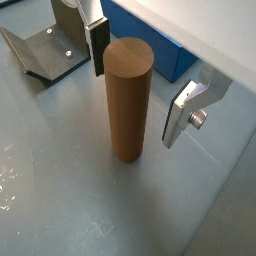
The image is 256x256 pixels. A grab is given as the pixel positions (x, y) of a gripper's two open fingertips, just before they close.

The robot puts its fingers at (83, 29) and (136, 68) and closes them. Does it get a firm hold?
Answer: No

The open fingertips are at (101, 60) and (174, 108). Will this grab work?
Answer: Yes

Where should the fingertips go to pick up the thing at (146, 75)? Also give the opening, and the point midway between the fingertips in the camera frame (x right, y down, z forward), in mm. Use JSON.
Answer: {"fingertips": [[96, 92], [161, 92]], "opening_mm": 61, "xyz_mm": [3, -25, 147]}

